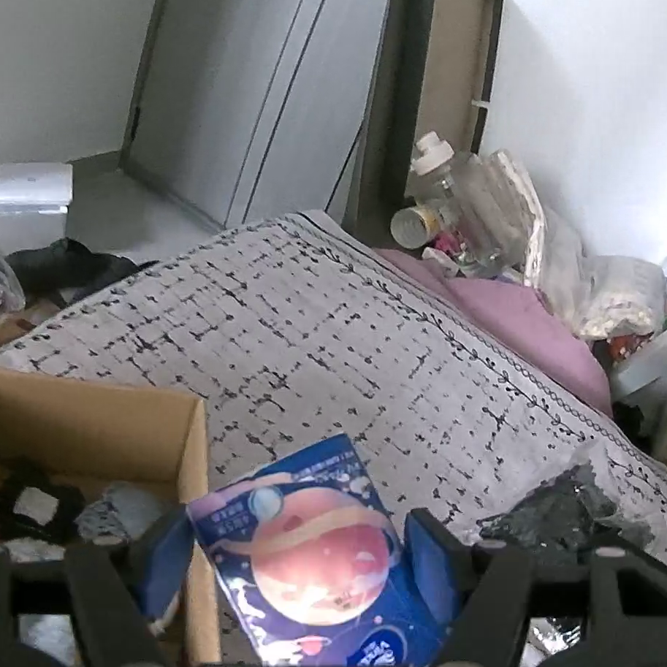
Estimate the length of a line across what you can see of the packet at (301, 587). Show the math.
True size: about 4.6 cm
Edges: (238, 618), (400, 540)
Size in pixels = sqrt((400 - 238)^2 + (618 - 540)^2) = 180 px
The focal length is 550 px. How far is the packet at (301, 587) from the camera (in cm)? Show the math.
Depth = focal length * true size / size in pixels = 550 * 4.6 / 180 = 14.1 cm
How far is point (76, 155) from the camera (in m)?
1.366
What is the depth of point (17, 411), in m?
0.290
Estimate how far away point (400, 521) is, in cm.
41.0
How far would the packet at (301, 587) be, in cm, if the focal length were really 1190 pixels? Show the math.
Depth = focal length * true size / size in pixels = 1190 * 4.6 / 180 = 30.4 cm
